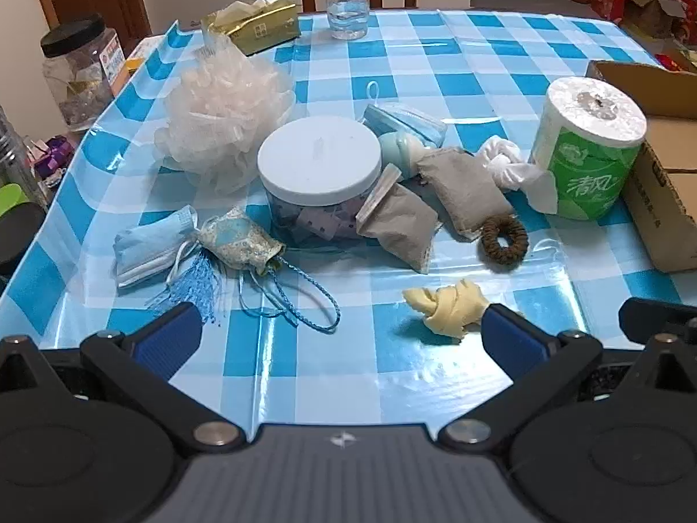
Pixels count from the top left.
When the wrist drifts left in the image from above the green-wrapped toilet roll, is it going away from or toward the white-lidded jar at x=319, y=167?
toward
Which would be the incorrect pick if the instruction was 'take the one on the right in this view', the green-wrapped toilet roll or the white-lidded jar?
the white-lidded jar
